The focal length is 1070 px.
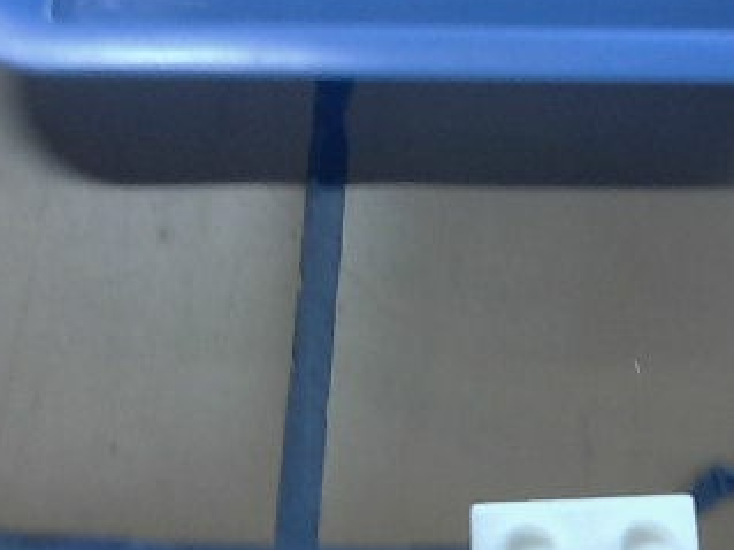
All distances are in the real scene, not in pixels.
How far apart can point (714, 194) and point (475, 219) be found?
0.066 m

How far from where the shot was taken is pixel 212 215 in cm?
28.9

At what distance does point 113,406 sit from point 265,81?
0.097 metres

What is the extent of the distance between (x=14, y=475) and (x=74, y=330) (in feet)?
0.124

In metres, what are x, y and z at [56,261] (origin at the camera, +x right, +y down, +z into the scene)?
(-0.079, -0.003, 0.287)

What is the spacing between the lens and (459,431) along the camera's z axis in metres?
0.264

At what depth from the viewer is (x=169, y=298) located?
0.281 meters

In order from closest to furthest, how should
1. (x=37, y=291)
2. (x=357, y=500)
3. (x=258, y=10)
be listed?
(x=357, y=500), (x=37, y=291), (x=258, y=10)

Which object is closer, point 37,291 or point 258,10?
point 37,291

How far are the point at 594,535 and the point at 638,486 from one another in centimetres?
11.6

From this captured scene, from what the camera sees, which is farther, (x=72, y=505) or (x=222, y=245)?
(x=222, y=245)

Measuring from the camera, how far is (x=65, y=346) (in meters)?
0.278

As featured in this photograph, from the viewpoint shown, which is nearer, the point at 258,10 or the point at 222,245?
the point at 222,245

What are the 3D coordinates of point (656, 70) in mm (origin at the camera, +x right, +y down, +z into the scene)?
(72, -51, 261)

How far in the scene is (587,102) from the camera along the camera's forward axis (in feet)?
0.966

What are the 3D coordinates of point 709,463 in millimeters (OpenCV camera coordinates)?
(85, 47, 256)

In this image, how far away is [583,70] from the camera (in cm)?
26.2

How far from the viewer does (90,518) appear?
26.2 centimetres

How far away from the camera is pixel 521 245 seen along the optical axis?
28.0cm

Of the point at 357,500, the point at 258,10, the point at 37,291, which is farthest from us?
the point at 258,10

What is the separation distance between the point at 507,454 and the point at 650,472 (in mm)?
36

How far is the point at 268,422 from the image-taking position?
0.268m

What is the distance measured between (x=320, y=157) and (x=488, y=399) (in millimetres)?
80
